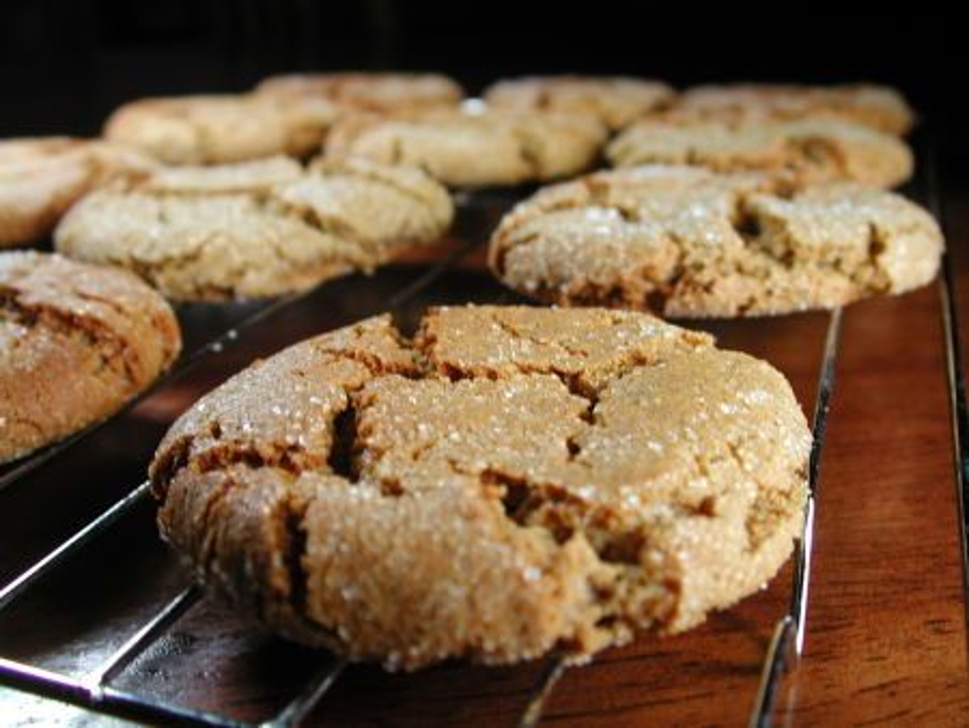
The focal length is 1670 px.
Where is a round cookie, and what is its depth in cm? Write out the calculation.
Pixel: (487, 487)
Opposite edges: (164, 500), (804, 468)
Apparent size = √((804 − 164)² + (500 − 468)²) = 641 px
Real size ≈ 7.3 cm
Depth = focal length × real size / apparent size = 1670 × 7.3 / 641 = 19.0 cm
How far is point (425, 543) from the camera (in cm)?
17.9
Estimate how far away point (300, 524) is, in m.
0.18
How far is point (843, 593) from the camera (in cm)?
20.5
